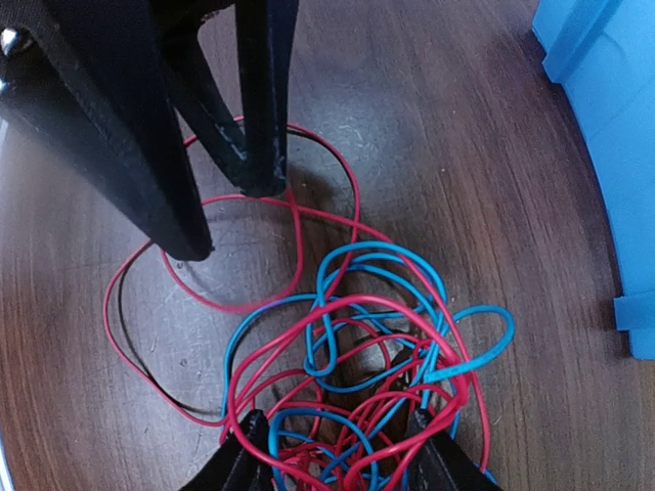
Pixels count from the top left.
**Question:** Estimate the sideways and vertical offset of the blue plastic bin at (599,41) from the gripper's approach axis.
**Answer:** right by 12.7 centimetres and up by 13.1 centimetres

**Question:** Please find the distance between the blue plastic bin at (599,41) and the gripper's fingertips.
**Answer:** 20.0 centimetres

